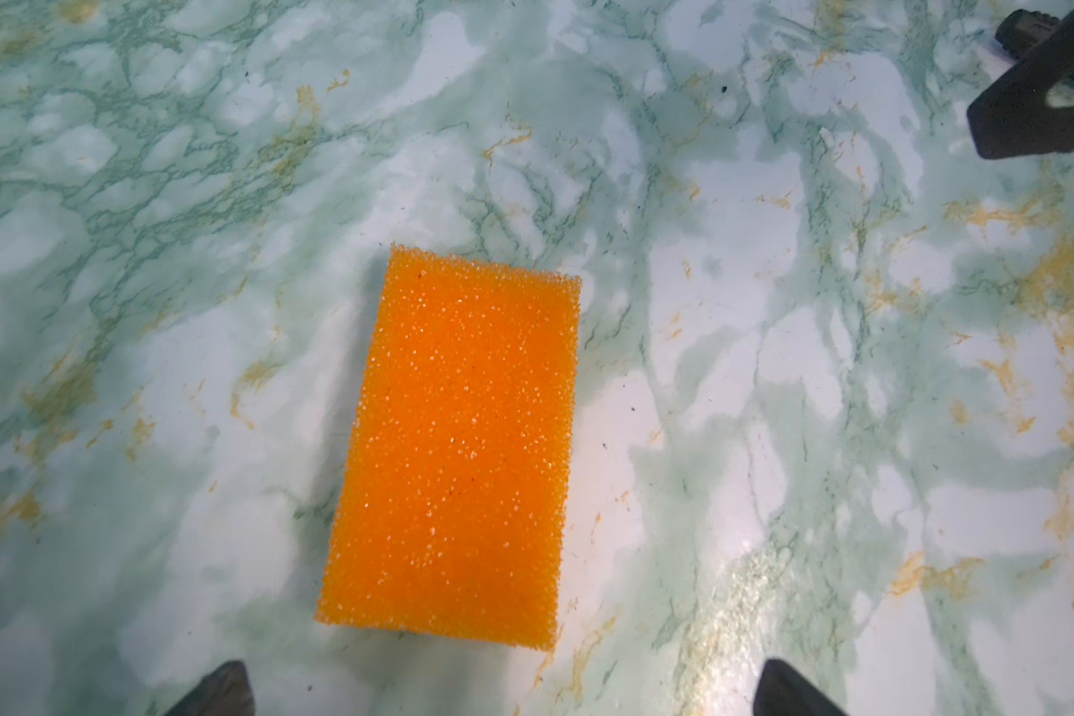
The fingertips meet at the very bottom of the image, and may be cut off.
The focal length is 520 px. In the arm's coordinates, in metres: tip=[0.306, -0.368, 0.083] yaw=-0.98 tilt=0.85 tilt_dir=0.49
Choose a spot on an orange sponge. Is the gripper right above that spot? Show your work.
Orange sponge: at (453, 450)
Spot straight below the gripper: (469, 656)
Gap right in the image ≈ -0.007 m
Gap up in the image ≈ 0.055 m
Image right, in the arm's axes = (cos(yaw), sin(yaw)) = (cos(-0.98), sin(-0.98)) = (0.557, -0.830)
Image up, in the arm's axes = (-sin(yaw), cos(yaw)) = (0.830, 0.557)
Move = gap right × image right + gap up × image up = -0.007 × (0.557, -0.830) + 0.055 × (0.830, 0.557) = (0.042, 0.036) m
New position = tip + move = (0.306, -0.368) + (0.042, 0.036) = (0.348, -0.332) m
Length of the move = √(0.042² + 0.036²) = 0.055 m
Lined up (within 0.02 m)? 0.055 ≥ 0.02, so no
